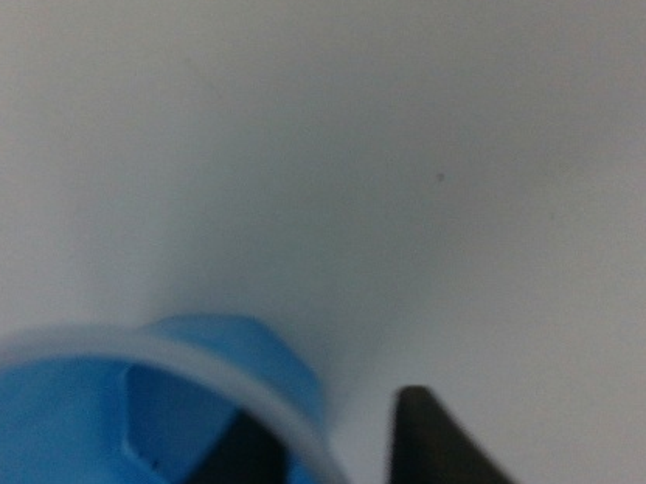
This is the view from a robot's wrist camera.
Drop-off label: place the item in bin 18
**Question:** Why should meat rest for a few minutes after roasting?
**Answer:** Resting helps the meat hold on to its juices when it is cut.

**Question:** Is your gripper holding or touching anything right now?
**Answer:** Its dark fingers appear to be on either side of the rim of a blue, cup-like object, though the blur makes it hard to tell if they are touching it.

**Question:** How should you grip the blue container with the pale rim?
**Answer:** Gently, by its side or rim

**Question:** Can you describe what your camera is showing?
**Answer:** A blurry close-up shows a blue, cup-like object with a pale rim at the lower left, with dark finger-like shapes at the bottom edge, against a plain greyish-white surface.

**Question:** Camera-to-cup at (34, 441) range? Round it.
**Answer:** 0.15 meters.

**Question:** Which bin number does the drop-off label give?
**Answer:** Bin 18

